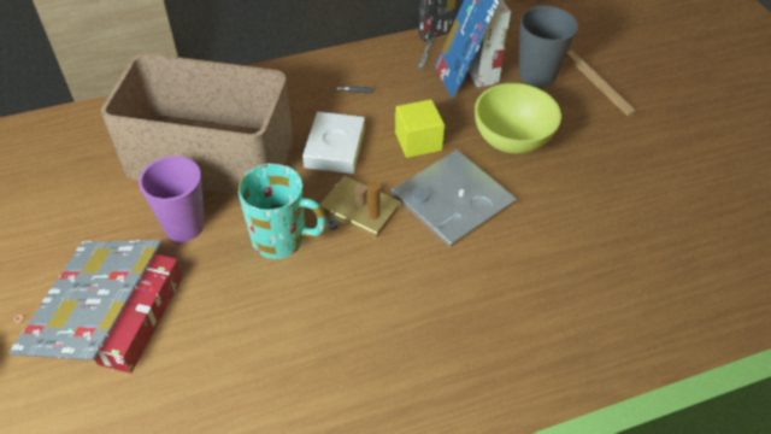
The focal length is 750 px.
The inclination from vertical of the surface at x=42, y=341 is 69°.
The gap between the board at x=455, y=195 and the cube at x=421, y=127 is 0.7 inches.
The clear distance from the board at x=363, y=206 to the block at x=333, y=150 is 0.7 inches.
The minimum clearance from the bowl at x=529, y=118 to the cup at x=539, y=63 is 2.3 inches.
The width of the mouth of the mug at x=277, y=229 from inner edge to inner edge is 2.9 inches.
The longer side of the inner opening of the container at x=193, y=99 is 8.2 inches.
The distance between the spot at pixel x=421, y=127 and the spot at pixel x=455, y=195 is 4.3 inches.
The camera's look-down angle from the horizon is 51°.
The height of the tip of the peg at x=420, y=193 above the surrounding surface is 0.3 inches.
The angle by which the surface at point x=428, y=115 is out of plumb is 90°.
